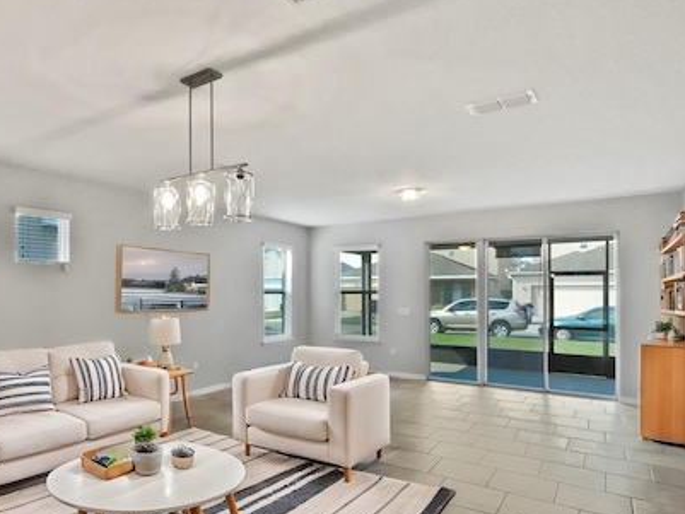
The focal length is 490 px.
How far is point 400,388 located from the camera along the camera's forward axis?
6.95 metres

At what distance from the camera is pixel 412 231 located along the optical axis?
312 inches

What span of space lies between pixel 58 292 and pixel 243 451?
246cm

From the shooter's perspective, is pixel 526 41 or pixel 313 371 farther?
pixel 313 371

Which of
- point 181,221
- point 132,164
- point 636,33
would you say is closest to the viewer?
point 636,33

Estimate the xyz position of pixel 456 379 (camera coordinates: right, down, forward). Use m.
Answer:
(1.69, 1.90, 7.51)

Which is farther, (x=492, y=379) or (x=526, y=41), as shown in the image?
(x=492, y=379)

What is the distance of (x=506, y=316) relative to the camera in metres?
7.30

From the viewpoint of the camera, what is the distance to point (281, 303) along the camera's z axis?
8.11 metres

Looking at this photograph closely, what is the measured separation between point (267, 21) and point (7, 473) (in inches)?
123

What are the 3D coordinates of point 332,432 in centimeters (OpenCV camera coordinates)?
(-8, 128, 343)

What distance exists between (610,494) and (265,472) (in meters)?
2.37

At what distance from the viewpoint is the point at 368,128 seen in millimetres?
3727

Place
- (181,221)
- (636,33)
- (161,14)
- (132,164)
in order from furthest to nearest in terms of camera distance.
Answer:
(181,221)
(132,164)
(636,33)
(161,14)

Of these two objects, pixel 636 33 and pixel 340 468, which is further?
pixel 340 468

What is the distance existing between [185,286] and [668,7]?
5.13 meters

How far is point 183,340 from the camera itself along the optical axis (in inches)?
233

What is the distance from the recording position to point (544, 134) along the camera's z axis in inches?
158

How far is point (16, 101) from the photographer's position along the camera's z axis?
290 cm

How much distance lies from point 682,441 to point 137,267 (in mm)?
5589

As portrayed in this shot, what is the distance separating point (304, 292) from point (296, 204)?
2.49 m

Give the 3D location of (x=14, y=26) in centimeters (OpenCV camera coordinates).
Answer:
(-148, -103, 212)

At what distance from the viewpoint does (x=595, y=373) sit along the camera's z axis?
686 cm
